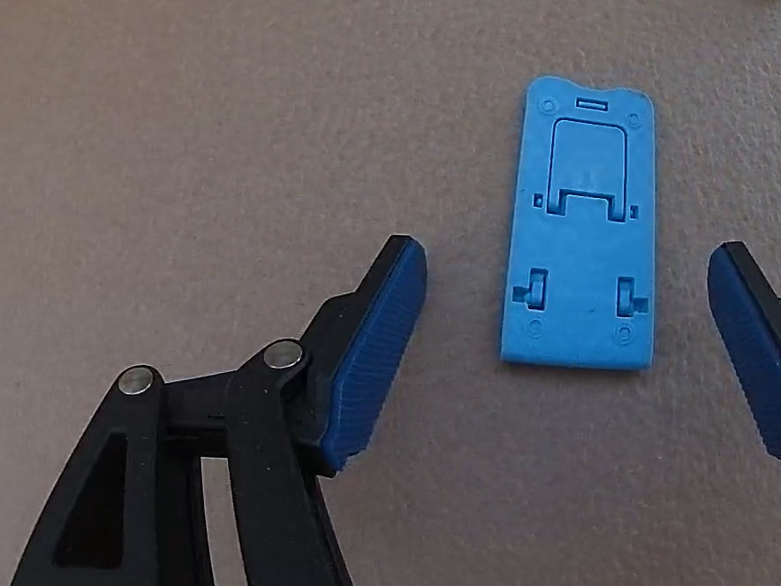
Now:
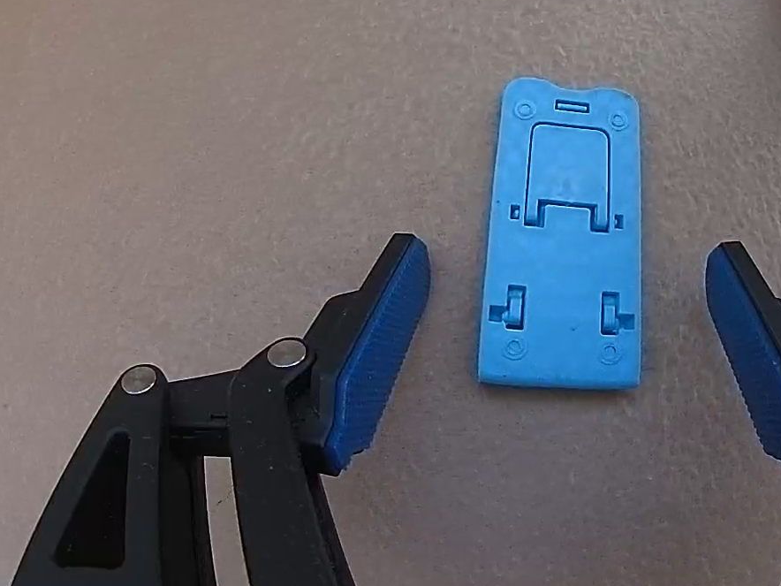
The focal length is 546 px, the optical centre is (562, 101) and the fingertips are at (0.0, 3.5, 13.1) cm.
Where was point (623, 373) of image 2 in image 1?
[636, 354]
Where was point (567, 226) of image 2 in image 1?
[586, 215]
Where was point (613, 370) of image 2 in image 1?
[627, 351]
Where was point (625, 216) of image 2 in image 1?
[640, 208]
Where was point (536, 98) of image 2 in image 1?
[559, 95]
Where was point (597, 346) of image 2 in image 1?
[613, 327]
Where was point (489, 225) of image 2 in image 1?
[514, 213]
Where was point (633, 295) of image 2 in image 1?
[648, 281]
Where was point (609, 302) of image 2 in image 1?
[624, 287]
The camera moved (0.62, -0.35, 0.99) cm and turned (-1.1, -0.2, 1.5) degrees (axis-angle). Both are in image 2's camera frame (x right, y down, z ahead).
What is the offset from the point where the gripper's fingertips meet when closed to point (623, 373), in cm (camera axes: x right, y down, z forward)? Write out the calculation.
Match in image 1: (636, 354)
Lens distortion: large, but it has little effect on this depth
With the camera's turn undone = (636, 354) rotated by (1.1, 0.2, -1.5) degrees = (644, 339)
Disparity in y = 339 − 373 = -34 px
Pixels from centre = 339 − 101 = 238 px
Depth = (focal length × move down − pixels from centre × move ahead) / disparity = (546 × (-0.35) − 238 × 0.99) / (-34) = (-191.1 − 235.62) / (-34) = -426.72 / (-34) = 12.6 cm
Right of the camera ≈ 1.6 cm
Down from the camera ≈ 6.9 cm
From the fingertips = (right, down, depth) − fingertips = (1.6, 6.9, 12.6) − (0.0, 3.5, 13.1) = (1.6, 3.4, -0.5) cm
Would the fingertips close on that exact spot? no
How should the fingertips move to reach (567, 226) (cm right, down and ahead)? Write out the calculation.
Match in image 1: (586, 215)
Lens distortion: small
With the camera's turn undone = (586, 215) rotated by (1.1, 0.2, -1.5) degrees = (591, 203)
Disparity in x = 591 − 567 = 24 px
Pixels from centre = 591 − 562 = 29 px
Depth = (focal length × move right − pixels from centre × move ahead) / disparity = (546 × 0.62 − 29 × 0.99) / 24 = (338.52 − 28.71) / 24 = 309.81 / 24 = 12.9 cm
Right of the camera = (x − centre x) × depth / focal length = (567 − 562) × 12.9 / 546 = 0.1 cm
Down from the camera = (y − centre y) × depth / focal length = (226 − 101) × 12.9 / 546 = 3.0 cm
From the fingertips = (right, down, depth) − fingertips = (0.1, 3.0, 12.9) − (0.0, 3.5, 13.1) = (0.1, -0.5, -0.2) cm
Would the fingertips close on that exact spot? yes
